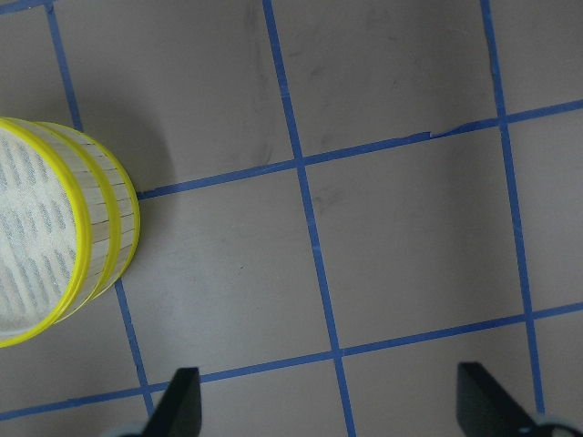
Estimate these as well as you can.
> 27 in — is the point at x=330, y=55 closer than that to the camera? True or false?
true
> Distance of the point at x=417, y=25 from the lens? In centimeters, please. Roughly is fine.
46 cm
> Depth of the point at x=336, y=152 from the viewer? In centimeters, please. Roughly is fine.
48 cm
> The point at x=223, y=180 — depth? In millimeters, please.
490 mm
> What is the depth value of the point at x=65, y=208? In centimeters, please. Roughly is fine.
40 cm
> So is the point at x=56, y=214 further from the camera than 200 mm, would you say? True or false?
true
